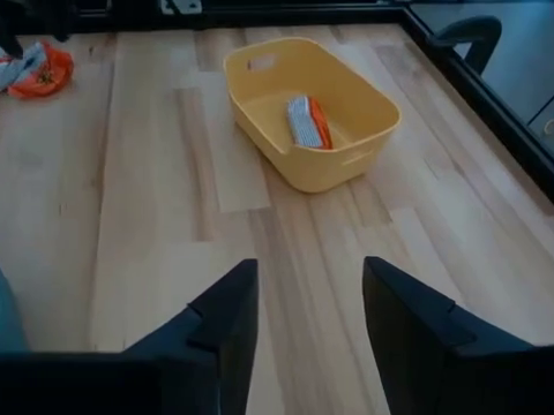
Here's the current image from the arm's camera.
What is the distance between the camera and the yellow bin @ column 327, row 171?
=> About 294 millimetres.
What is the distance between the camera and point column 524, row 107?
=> About 2013 millimetres.
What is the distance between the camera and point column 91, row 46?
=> About 442 millimetres.
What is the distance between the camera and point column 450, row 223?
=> About 315 millimetres.
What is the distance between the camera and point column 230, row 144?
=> About 352 millimetres.
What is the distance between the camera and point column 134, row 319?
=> About 239 millimetres.
